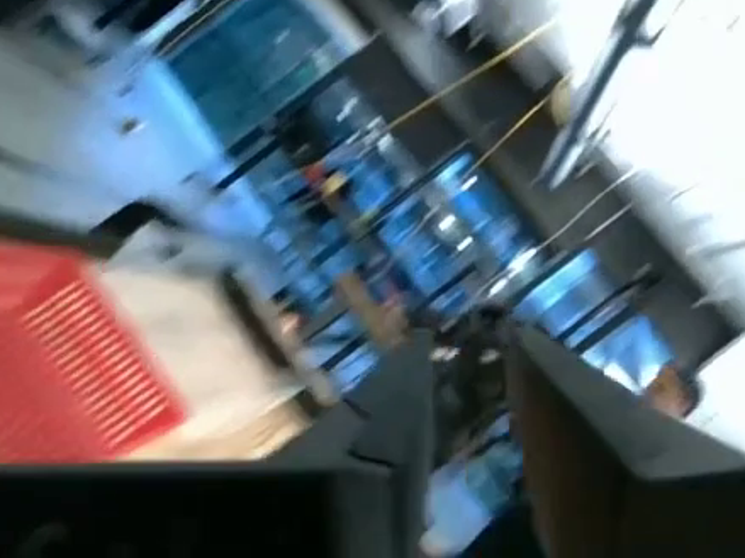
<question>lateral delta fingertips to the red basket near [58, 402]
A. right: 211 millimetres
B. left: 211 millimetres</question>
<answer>B. left: 211 millimetres</answer>
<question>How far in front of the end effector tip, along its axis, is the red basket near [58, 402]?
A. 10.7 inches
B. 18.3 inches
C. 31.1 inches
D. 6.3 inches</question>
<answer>D. 6.3 inches</answer>
